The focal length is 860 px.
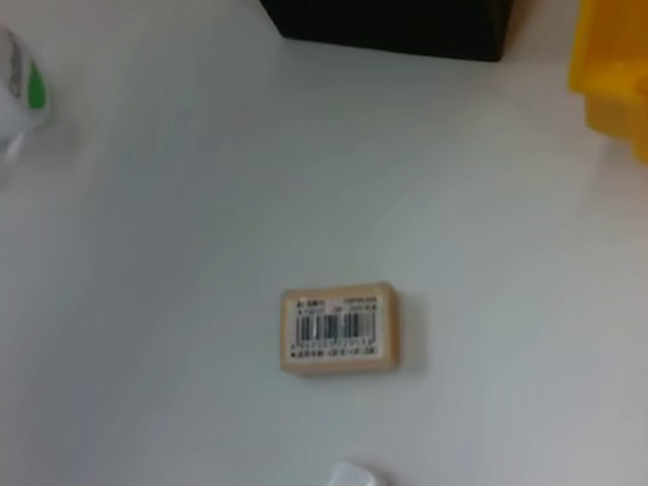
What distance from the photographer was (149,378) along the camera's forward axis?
0.835 feet

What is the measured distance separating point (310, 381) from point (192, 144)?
0.284 feet

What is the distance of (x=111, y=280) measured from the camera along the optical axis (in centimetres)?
26.8

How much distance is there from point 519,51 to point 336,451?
126mm

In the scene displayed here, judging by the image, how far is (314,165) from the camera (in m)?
0.260

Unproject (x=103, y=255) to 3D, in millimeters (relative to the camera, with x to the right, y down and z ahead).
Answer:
(-68, 4, 272)

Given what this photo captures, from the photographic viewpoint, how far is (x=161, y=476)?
0.801 feet

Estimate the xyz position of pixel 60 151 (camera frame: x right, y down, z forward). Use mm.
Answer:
(-85, -30, 289)

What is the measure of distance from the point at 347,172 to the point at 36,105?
0.097m

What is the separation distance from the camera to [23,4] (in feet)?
1.026

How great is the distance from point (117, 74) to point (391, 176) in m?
0.103

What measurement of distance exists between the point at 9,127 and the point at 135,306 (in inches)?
2.62

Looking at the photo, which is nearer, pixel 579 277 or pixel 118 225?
pixel 579 277

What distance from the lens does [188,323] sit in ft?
0.842

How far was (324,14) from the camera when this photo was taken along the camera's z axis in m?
0.254

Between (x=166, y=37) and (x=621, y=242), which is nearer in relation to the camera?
(x=621, y=242)

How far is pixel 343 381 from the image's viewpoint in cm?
23.7

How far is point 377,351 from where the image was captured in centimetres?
22.4

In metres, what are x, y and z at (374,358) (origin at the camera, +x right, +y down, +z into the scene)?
(0.013, 0.030, 0.224)

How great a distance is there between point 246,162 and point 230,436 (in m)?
0.083

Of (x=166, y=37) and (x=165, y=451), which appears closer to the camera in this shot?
(x=165, y=451)
